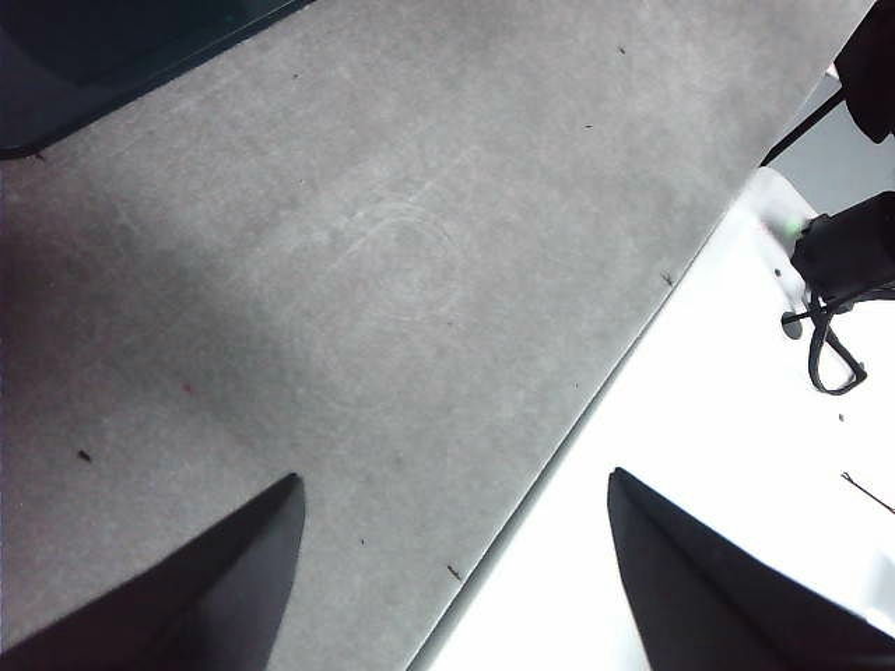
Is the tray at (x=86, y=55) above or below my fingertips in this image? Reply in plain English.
The tray at (x=86, y=55) appears above the fingertips in the image.
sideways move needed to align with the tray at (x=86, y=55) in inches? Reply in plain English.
My estimate is 6.3 inches to the left.
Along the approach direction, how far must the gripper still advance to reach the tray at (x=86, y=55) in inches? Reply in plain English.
About 7.6 inches, forward only.
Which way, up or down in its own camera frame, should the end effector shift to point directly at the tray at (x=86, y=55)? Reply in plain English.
In the picture, up.
